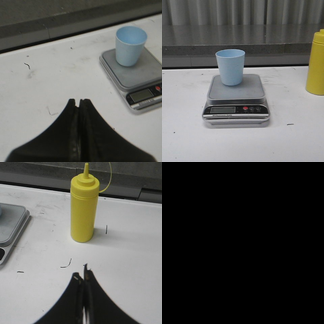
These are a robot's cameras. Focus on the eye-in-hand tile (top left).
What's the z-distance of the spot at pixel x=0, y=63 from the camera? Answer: About 52.3 cm.
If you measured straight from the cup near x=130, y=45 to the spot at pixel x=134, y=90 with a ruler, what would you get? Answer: I get 11.4 cm.
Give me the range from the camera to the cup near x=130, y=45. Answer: Looks like 37.9 cm.
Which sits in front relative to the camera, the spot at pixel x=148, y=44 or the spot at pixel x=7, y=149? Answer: That's the spot at pixel x=7, y=149.
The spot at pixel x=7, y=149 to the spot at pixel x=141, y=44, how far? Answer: Best guess: 37.5 cm.
